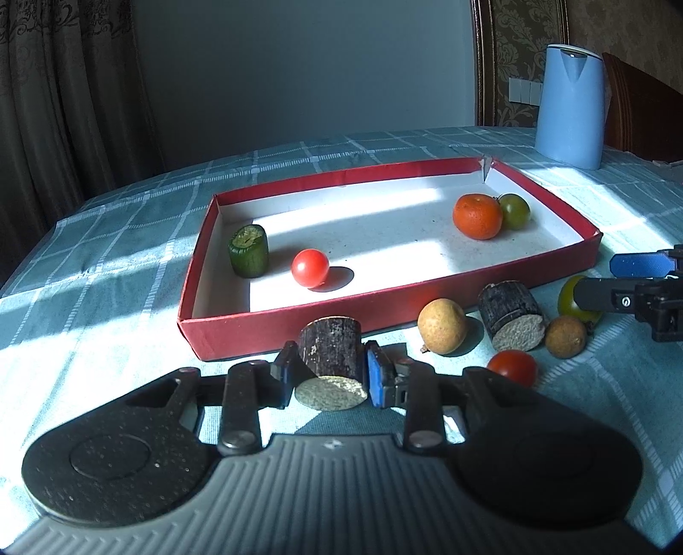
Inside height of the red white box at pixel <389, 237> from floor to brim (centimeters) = 3
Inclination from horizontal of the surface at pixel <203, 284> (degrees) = 80
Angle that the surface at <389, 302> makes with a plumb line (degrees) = 1
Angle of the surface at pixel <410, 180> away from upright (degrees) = 24
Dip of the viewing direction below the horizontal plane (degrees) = 37
